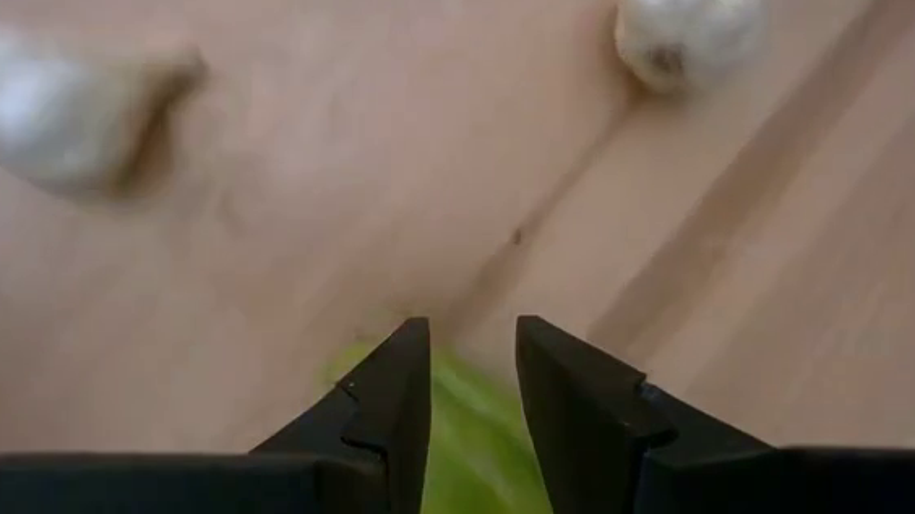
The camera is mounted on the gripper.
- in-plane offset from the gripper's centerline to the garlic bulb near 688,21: Right: 72 millimeters, then up: 68 millimeters.
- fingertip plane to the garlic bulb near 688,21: 79 millimeters.
